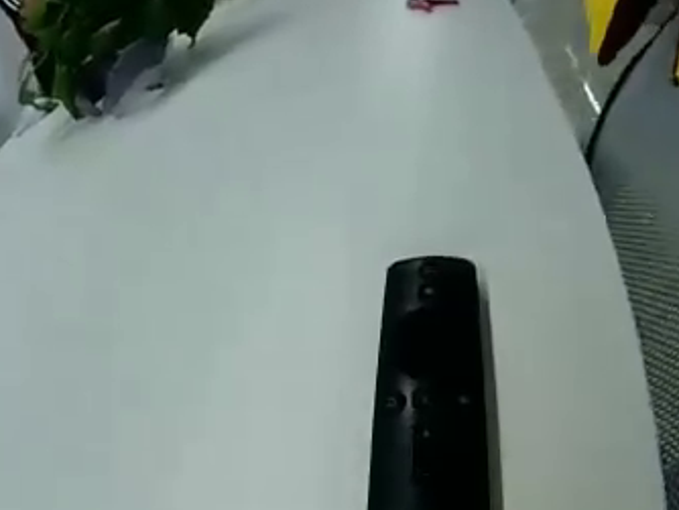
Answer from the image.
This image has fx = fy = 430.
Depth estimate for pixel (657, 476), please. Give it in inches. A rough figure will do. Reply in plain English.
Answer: Measured from the camera, pixel (657, 476) is 4 in away.
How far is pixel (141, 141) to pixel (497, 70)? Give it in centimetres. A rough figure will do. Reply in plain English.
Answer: The distance from pixel (141, 141) to pixel (497, 70) is 35 cm.
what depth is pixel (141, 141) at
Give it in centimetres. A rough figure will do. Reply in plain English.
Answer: The range from the camera to pixel (141, 141) is 40 cm.
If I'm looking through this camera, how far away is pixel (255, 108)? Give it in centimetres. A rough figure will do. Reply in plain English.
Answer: Seen from the camera, pixel (255, 108) lies at a depth of 37 cm.
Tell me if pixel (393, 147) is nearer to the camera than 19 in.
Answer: yes
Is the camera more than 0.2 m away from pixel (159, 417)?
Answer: no
